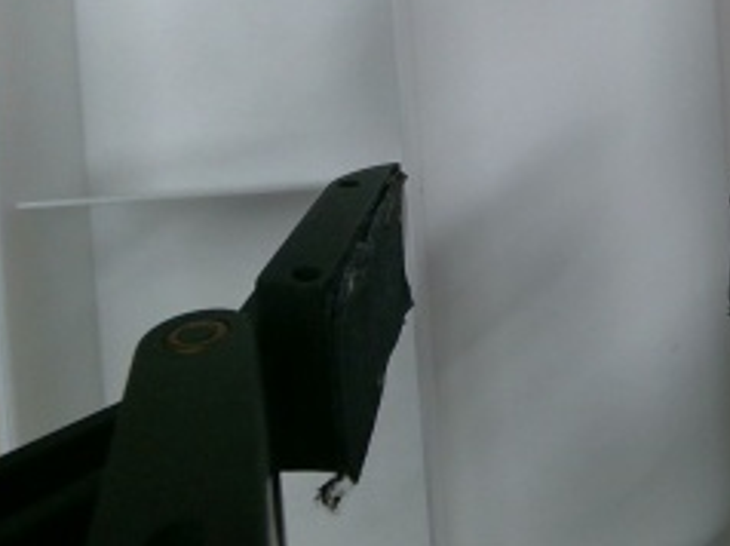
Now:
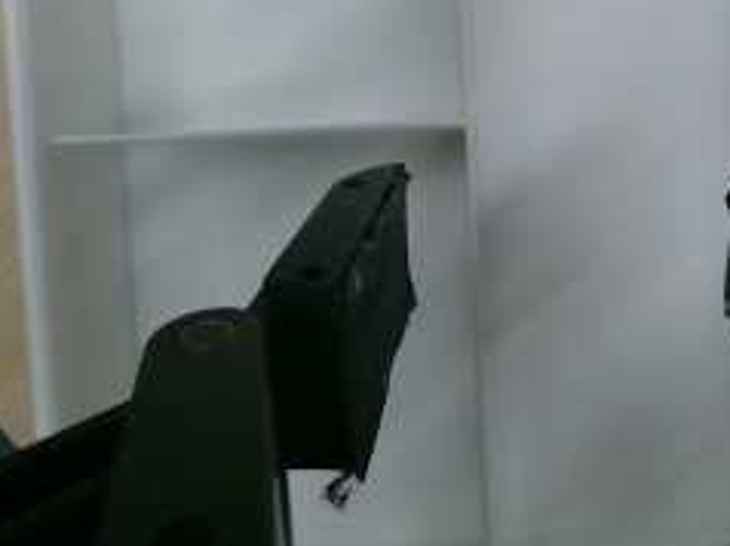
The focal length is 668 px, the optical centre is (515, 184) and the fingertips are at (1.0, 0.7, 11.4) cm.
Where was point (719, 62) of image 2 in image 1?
[652, 97]
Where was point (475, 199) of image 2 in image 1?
[421, 233]
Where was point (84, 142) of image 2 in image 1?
[48, 207]
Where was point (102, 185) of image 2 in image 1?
[66, 247]
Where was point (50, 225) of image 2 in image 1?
[14, 287]
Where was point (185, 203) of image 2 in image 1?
[147, 261]
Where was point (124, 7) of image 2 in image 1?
[87, 76]
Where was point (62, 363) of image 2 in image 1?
[24, 415]
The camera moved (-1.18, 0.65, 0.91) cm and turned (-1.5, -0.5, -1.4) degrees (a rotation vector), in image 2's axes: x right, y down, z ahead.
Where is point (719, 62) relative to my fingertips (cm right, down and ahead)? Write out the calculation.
Match in image 1: (652, 97)
Lens distortion: small
Without the rotation = (652, 97) rotated by (1.5, 0.5, 1.4) degrees = (661, 82)
Parallax in x = 661 - 719 = -58 px
Pixels from centre = 661 - 515 = 146 px
Depth = (focal length * move right - pixels from centre * move ahead) / parallax = (668 * (-1.18) - 146 * 0.91) / (-58) = (-788.24 - 132.86) / (-58) = -921.1 / (-58) = 15.9 cm
Right of the camera = (x - centre x) * depth / focal length = (719 - 515) * 15.9 / 668 = 4.9 cm
Down from the camera = (y - centre y) * depth / focal length = (62 - 184) * 15.9 / 668 = -2.9 cm
Offset = (right, down, depth) - fingertips = (4.9, -2.9, 15.9) - (1.0, 0.7, 11.4) = (3.9, -3.6, 4.5) cm
If I closed now, would that point be between the fingertips? no
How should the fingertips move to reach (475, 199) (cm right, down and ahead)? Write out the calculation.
Match in image 1: (421, 233)
Lens distortion: small
Without the rotation = (421, 233) rotated by (1.5, 0.5, 1.4) degrees = (426, 213)
Parallax in x = 426 - 475 = -49 px
Pixels from centre = 426 - 515 = -89 px
Depth = (focal length * move right - pixels from centre * move ahead) / parallax = (668 * (-1.18) - (-89) * 0.91) / (-49) = (-788.24 - (-80.99)) / (-49) = -707.25 / (-49) = 14.4 cm
Right of the camera = (x - centre x) * depth / focal length = (475 - 515) * 14.4 / 668 = -0.9 cm
Down from the camera = (y - centre y) * depth / focal length = (199 - 184) * 14.4 / 668 = 0.3 cm
Offset = (right, down, depth) - fingertips = (-0.9, 0.3, 14.4) - (1.0, 0.7, 11.4) = (-1.9, -0.4, 3.0) cm
If I closed now, would that point be between the fingertips? no
